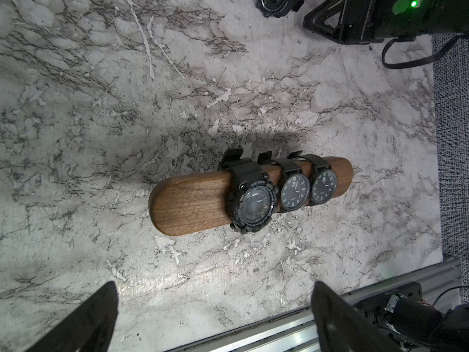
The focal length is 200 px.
**Tell me how far the end effector's fingertips are from the chunky sport watch located at 253,204. No need to be exact. Say it as you would aloud.**
Ten centimetres

